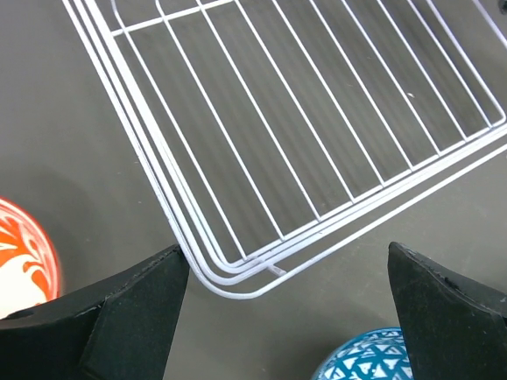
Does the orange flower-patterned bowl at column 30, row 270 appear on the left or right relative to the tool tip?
left
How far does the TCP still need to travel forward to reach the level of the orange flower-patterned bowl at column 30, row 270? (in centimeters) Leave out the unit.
2.3
